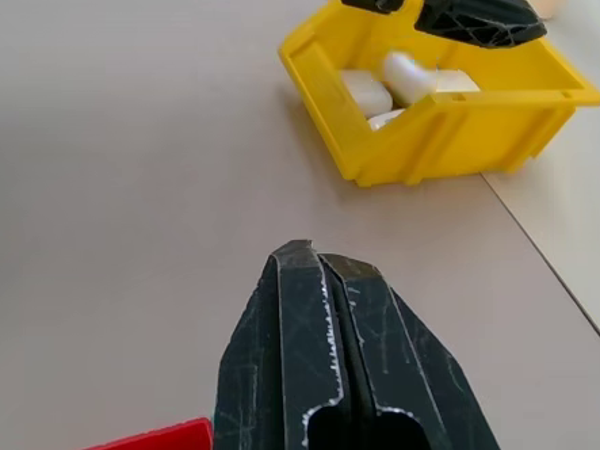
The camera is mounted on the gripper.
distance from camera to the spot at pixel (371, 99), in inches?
14.4 in
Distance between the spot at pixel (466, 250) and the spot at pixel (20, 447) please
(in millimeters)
249 mm
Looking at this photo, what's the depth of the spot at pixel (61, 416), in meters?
0.205 m
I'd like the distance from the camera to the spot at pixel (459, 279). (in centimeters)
30.5 cm
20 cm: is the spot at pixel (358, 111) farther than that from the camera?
Yes
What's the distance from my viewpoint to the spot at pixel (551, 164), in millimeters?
406 mm
